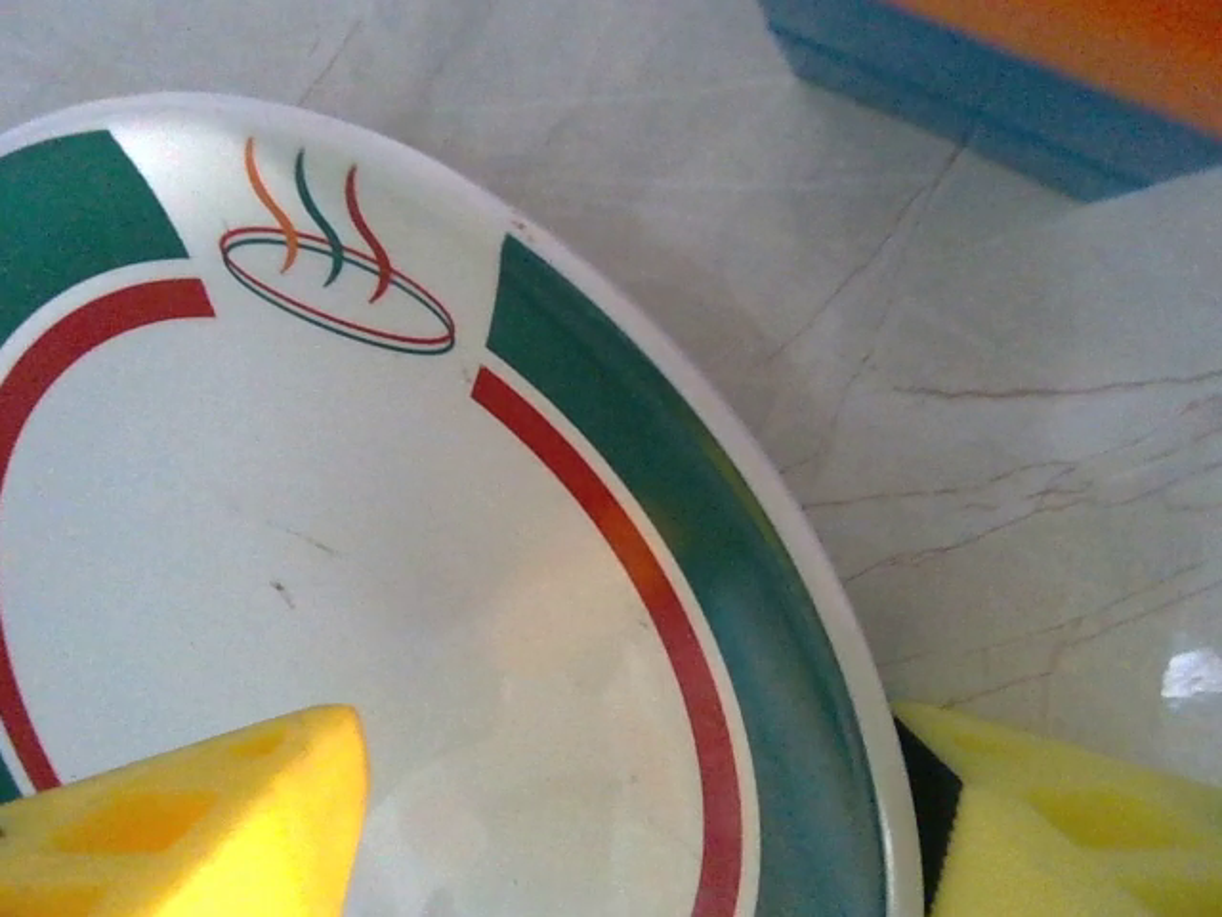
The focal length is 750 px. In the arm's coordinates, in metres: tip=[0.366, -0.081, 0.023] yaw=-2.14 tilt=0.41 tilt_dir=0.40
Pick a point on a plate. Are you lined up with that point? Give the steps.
Plate: pixel (382, 574)
Where the gripper would land: (614, 743)
Gap right in the image ~ -0.032 m
Gap up in the image ~ 0.019 m
Image right, in the arm's axes = (cos(yaw), sin(yaw)) = (cos(-2.14), sin(-2.14)) = (-0.539, -0.842)
Image up, in the arm's axes = (-sin(yaw), cos(yaw)) = (0.842, -0.539)
Move = gap right * image right + gap up * image up = -0.032 * (-0.539, -0.842) + 0.019 * (0.842, -0.539) = (0.033, 0.017) m
New position = tip + move = (0.366, -0.081) + (0.033, 0.017) = (0.399, -0.064) m
Length of the move = sqrt(0.033**2 + 0.017**2) = 0.037 m
Lined up (within 0.02 m)? 0.037 >= 0.02, so no
